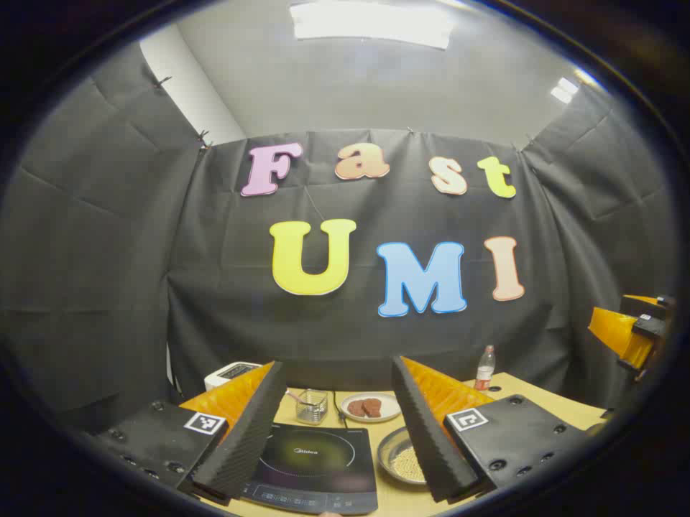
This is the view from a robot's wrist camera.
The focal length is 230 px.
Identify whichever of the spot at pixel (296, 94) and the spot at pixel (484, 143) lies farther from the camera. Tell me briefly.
The spot at pixel (296, 94) is farther.
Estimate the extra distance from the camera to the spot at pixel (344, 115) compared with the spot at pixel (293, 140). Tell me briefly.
Something like 42.1 inches.
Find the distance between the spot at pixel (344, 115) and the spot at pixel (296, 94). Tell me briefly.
It comes to 25.2 inches.
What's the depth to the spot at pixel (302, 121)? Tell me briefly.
I'd say 89.4 inches.
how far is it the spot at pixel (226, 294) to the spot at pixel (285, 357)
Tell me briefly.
Roughly 15.2 inches.
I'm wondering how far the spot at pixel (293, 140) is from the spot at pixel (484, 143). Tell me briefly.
My estimate is 47.6 inches.
